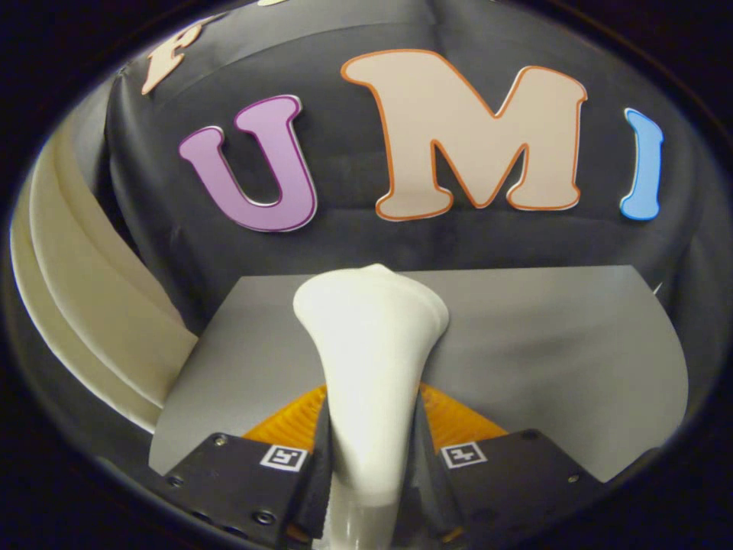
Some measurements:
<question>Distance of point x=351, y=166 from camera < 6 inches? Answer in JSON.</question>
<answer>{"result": false}</answer>
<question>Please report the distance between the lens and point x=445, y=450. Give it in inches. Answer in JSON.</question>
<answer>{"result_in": 2.4}</answer>
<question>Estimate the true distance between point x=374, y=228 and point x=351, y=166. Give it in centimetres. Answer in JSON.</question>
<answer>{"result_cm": 12.1}</answer>
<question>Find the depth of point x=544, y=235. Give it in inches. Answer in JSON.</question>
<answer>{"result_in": 12.8}</answer>
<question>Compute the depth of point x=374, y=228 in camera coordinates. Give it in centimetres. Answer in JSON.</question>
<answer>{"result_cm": 38.5}</answer>
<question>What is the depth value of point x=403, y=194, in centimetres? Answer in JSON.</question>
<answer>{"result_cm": 33.1}</answer>
